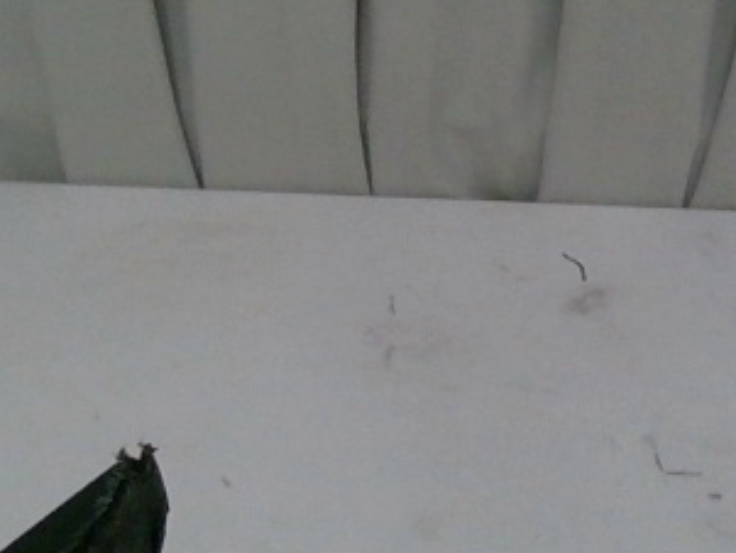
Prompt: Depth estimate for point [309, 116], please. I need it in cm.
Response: 66.7 cm, roughly.

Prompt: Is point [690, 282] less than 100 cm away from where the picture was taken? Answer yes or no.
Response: yes

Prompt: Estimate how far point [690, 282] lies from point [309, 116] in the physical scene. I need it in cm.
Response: It's about 27.6 cm.

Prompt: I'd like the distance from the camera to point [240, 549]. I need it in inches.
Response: Around 17.0 in.

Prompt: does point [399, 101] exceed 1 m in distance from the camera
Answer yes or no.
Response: no

